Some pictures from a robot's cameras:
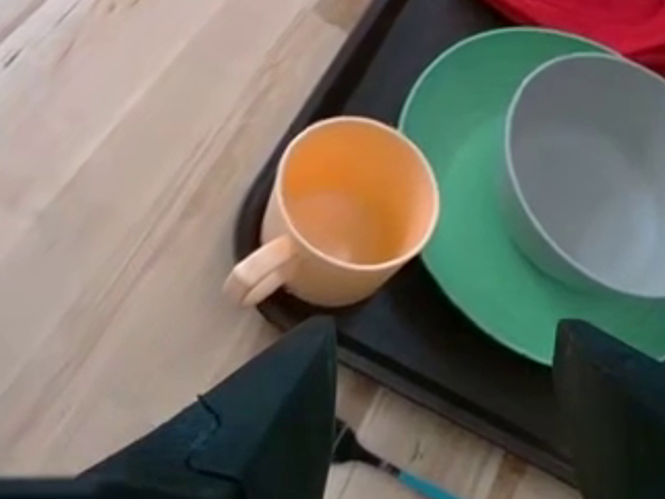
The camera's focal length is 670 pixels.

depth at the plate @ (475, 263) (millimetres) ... 440
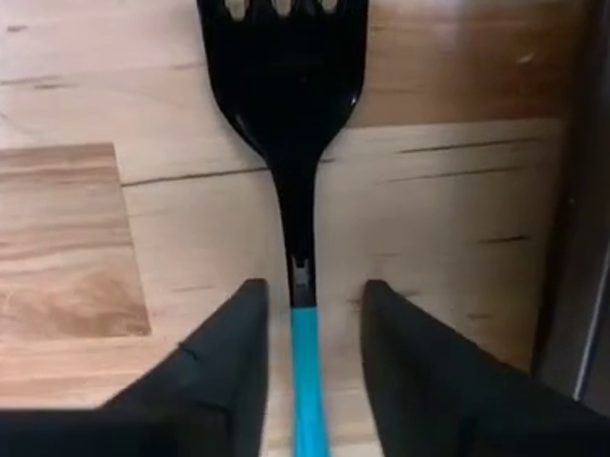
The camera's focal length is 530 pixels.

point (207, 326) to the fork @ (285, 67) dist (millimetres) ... 41
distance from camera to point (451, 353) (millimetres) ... 75
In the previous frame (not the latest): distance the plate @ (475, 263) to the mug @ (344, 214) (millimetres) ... 94
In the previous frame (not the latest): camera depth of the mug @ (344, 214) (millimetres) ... 424
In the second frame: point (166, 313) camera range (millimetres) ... 97
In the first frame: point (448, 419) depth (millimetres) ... 398
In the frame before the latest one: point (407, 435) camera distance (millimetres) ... 400
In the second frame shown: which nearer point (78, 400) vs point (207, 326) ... point (207, 326)
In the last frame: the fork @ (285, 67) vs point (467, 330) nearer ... fork @ (285, 67)
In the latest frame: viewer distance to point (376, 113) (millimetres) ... 80
